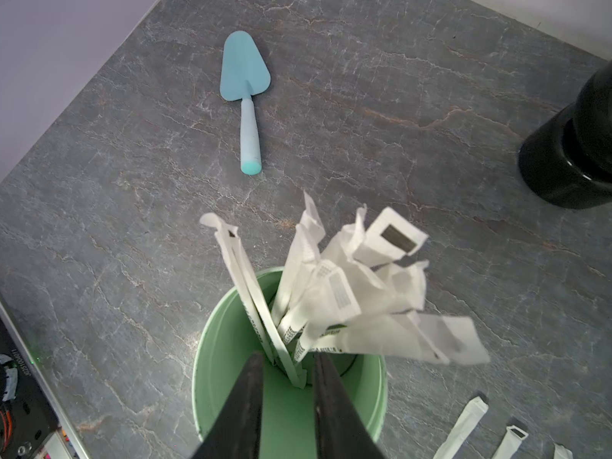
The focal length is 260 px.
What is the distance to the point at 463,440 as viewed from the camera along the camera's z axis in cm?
25.1

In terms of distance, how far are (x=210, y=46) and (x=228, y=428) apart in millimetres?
461

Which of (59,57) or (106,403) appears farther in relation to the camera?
(59,57)

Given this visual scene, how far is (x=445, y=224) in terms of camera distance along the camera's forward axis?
29.4 cm

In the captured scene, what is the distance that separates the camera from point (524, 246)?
11.12 inches

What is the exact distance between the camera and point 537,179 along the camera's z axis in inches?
10.95

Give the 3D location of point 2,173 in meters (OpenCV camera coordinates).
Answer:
(-0.526, -0.089, 0.400)

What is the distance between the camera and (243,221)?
0.319m

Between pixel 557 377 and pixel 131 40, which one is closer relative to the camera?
pixel 557 377

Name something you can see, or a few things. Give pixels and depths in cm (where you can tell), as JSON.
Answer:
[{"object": "mint-green cup", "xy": [218, 358]}, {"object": "blue trowel", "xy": [246, 83], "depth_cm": 34.7}]

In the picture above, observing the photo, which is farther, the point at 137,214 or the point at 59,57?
the point at 59,57

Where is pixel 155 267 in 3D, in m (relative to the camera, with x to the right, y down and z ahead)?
(-0.197, 0.046, 0.320)

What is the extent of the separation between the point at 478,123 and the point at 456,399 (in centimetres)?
27.5

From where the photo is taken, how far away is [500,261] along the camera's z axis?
0.282m

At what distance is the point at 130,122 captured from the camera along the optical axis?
36.9 cm

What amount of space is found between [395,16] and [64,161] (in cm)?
52.6

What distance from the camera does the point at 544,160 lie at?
267mm

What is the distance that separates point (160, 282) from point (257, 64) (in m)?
0.303
